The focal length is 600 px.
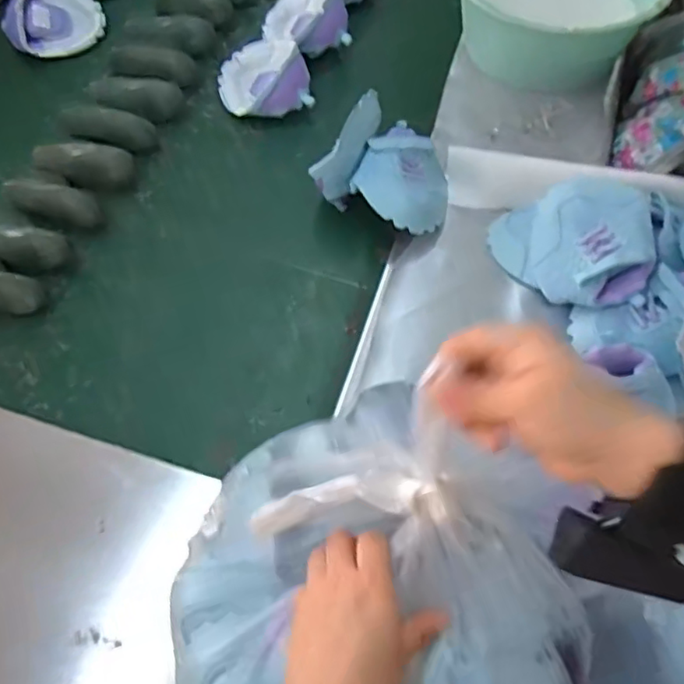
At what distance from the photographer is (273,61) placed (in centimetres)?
91.3

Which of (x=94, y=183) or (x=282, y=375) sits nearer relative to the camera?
(x=282, y=375)

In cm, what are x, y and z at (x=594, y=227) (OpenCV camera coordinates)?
(27.6, -12.6, 65.3)

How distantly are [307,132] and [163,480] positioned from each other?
21.84 inches

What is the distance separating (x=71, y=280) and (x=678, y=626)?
0.73 meters

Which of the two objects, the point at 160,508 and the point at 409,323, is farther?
the point at 409,323

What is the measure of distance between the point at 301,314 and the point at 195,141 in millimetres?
344

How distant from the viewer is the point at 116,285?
0.76 metres

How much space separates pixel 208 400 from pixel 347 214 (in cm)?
31.8

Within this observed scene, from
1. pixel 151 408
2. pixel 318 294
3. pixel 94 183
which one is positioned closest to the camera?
pixel 151 408

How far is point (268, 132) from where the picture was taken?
89.0 centimetres

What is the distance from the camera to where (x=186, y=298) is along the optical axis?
0.74m

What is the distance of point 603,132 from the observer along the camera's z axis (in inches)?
33.81

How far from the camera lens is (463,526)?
0.39 meters

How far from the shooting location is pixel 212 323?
730mm

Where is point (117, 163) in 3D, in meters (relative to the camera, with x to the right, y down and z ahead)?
(-0.299, -0.237, 0.794)

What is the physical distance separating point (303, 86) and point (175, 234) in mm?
297

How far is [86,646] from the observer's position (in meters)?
0.54

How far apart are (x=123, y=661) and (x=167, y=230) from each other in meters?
0.51

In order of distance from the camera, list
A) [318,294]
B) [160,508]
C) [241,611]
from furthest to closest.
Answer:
[318,294], [160,508], [241,611]

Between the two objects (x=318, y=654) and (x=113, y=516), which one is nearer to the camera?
(x=318, y=654)

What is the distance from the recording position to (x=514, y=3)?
0.99 metres

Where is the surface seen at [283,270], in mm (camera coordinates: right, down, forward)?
(-77, -93, 776)
